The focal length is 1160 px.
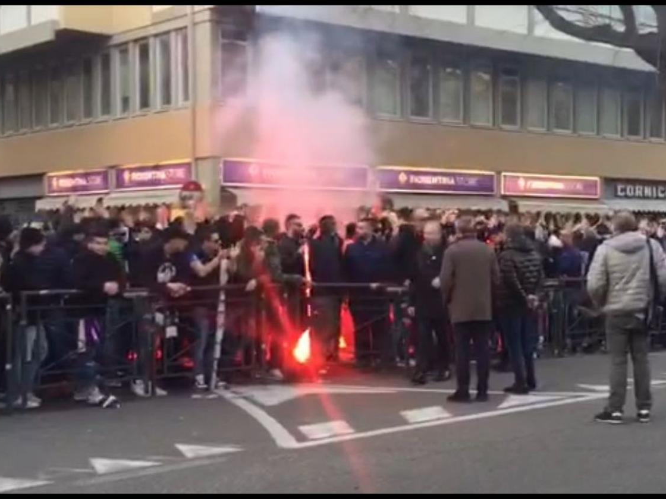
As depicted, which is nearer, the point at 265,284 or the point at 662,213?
the point at 265,284

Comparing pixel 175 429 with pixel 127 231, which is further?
pixel 127 231

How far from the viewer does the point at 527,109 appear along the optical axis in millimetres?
28666

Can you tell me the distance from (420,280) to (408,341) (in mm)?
994

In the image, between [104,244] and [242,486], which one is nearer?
[242,486]

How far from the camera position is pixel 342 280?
1206 cm

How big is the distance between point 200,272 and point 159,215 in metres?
3.63

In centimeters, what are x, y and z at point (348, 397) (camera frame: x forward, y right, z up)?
(1037, 14, -133)

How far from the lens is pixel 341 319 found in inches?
476

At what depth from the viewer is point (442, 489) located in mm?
6588

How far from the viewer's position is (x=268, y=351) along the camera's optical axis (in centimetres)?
1150

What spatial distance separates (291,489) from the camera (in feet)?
21.9

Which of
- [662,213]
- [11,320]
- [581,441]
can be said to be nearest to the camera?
[581,441]

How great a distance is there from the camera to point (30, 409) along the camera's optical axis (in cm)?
991

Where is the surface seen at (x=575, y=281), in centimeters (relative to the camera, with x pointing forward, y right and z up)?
(1411, 298, -39)

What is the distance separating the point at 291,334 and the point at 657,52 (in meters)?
8.26

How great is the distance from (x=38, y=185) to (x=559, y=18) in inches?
625

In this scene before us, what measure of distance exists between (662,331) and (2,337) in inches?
352

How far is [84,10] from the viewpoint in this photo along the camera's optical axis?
83.6 ft

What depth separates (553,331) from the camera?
13.9 m

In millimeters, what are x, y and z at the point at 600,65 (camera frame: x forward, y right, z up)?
(28976, 6756, 4658)

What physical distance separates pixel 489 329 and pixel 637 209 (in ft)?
71.2

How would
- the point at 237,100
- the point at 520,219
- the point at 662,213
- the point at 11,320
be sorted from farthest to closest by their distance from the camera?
the point at 662,213
the point at 237,100
the point at 520,219
the point at 11,320
